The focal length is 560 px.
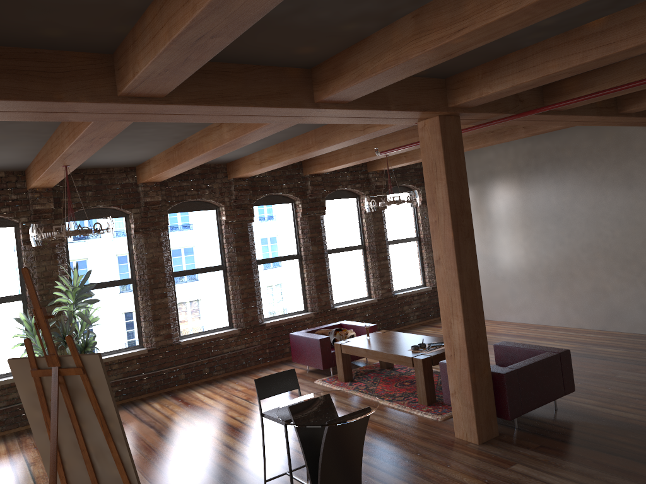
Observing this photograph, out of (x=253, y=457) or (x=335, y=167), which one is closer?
(x=253, y=457)

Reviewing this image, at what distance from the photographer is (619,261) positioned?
8.65 meters

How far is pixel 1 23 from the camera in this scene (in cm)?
284

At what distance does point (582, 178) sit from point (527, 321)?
2.79 metres

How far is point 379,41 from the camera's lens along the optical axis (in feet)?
11.9

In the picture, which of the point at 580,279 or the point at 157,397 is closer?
the point at 157,397

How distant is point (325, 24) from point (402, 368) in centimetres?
583

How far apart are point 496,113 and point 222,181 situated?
492 cm

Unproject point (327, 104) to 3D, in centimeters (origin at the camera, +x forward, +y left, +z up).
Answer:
(436, -4, 87)

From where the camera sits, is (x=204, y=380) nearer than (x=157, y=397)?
No

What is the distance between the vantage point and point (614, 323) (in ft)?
28.9

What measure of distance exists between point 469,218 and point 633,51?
6.63ft

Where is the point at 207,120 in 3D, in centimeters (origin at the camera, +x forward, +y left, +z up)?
(425, 88, 73)

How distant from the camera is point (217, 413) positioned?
7004 mm

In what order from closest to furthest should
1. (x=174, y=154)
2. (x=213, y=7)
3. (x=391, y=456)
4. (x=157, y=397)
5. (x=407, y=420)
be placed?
(x=213, y=7) < (x=391, y=456) < (x=407, y=420) < (x=174, y=154) < (x=157, y=397)

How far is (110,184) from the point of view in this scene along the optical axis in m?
8.12

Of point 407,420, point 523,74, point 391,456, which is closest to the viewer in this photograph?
point 523,74

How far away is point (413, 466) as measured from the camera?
488cm

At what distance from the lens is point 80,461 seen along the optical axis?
3.67 m

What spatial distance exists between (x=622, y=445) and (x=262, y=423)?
3.09 meters

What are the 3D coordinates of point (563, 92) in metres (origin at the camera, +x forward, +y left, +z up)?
(5.74, -2.47, 1.27)

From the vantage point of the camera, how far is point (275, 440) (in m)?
5.86

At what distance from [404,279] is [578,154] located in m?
4.09
